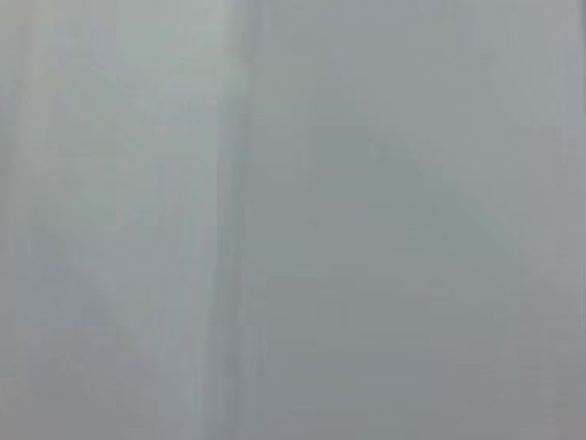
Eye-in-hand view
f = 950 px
Q1. Please verify whether the lens is less than 200 centimeters from the spot at (117, 156). Return JSON.
A1. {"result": true}

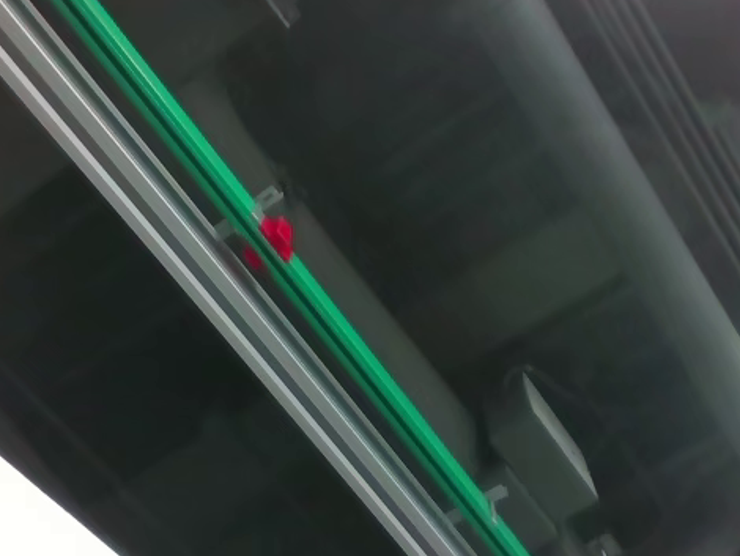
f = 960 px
Q2. Please verify whether the lens is less than 530 centimeters from the spot at (298, 111). Return JSON.
A2. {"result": true}

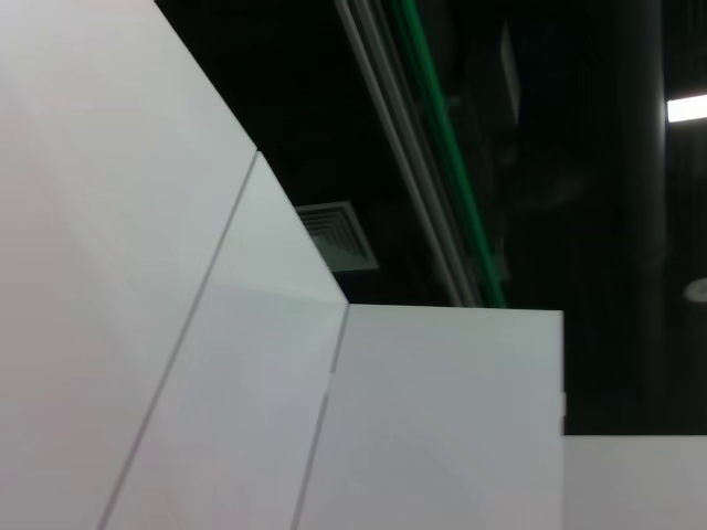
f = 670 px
Q3. Please verify whether the lens is less than 700 centimeters from the spot at (583, 255). Return JSON.
A3. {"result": true}

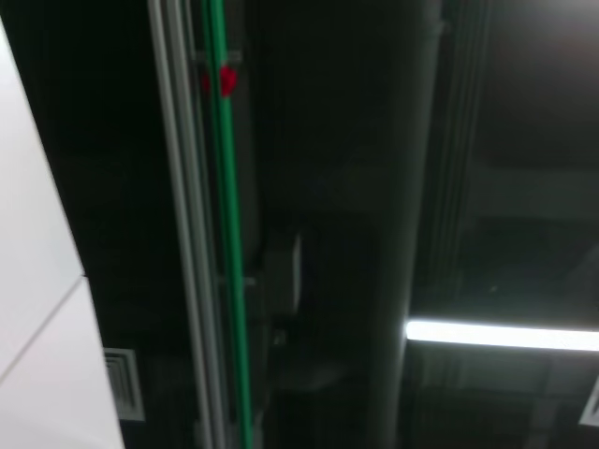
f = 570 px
Q4. Please verify whether the lens is less than 400 centimeters from the spot at (81, 228). Return JSON.
A4. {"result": true}

